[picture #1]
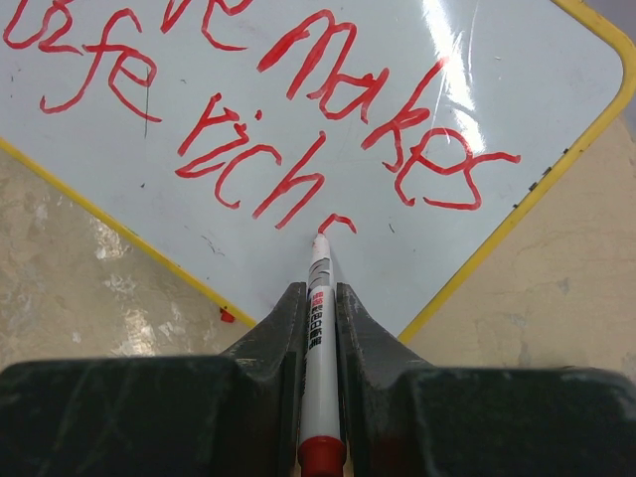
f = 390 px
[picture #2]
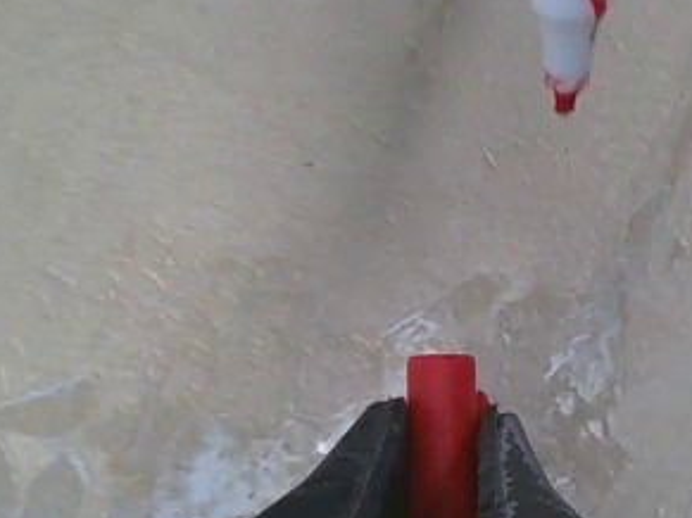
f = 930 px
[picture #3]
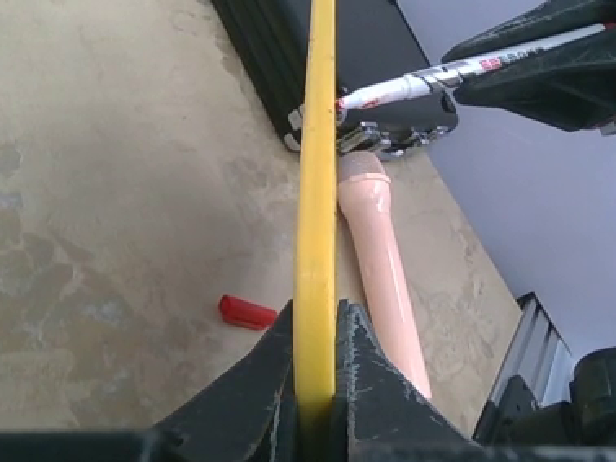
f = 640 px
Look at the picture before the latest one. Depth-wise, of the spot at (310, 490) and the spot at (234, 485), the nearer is the spot at (310, 490).
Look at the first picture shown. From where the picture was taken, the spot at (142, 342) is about 32.2 cm away.
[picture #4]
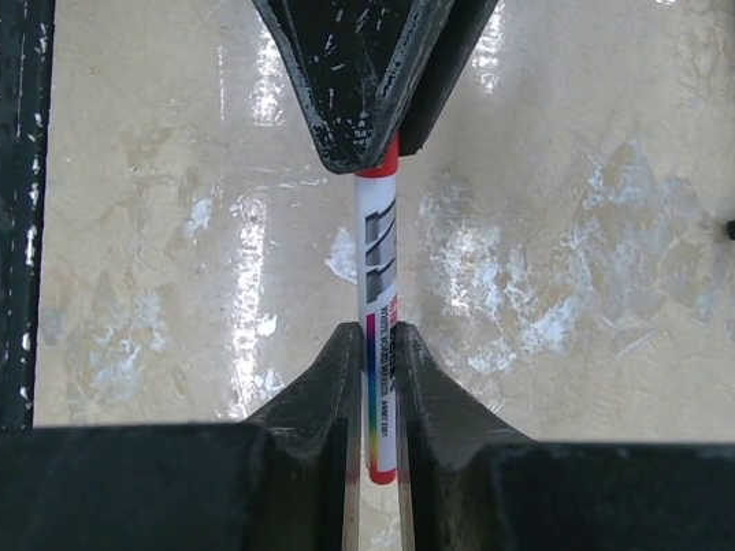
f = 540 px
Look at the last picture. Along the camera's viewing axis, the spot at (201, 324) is 25.1 cm out.
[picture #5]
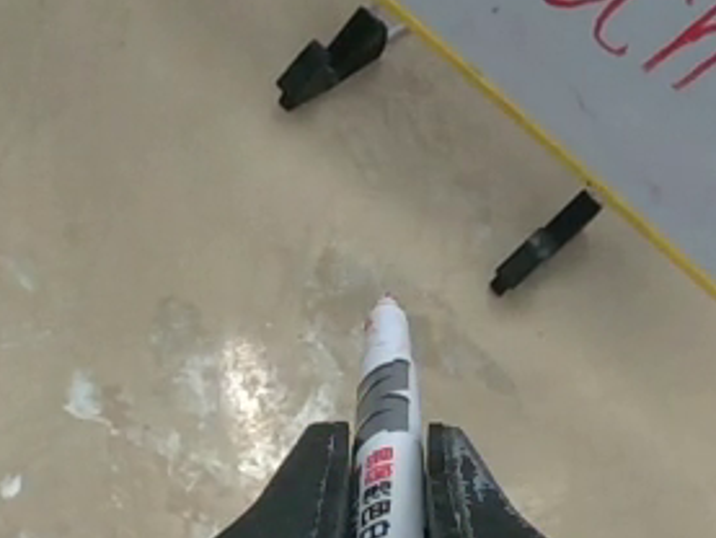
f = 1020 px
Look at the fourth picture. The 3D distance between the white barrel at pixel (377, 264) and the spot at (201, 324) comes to 14.3 cm.
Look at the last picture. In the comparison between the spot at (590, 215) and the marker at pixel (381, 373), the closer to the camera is the marker at pixel (381, 373).
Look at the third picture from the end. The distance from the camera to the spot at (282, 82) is 51.8 cm.
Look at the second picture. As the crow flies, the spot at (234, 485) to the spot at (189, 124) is 7.3 cm.
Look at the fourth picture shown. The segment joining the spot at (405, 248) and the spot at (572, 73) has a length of 10.9 cm.
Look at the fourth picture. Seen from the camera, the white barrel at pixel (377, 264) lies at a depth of 13.4 cm.
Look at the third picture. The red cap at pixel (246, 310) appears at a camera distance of 39.3 cm.
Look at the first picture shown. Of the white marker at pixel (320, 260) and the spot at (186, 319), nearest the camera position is the white marker at pixel (320, 260).
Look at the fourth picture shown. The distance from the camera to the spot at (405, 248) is 24.6 cm.
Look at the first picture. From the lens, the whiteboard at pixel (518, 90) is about 16.2 cm away.
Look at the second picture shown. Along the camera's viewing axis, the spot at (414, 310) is 17.7 cm out.
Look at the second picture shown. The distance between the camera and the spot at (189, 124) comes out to 19.7 cm.
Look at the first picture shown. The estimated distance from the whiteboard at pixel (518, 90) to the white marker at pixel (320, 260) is 10.9 cm.
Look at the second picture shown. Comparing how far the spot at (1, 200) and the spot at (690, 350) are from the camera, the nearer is the spot at (690, 350).
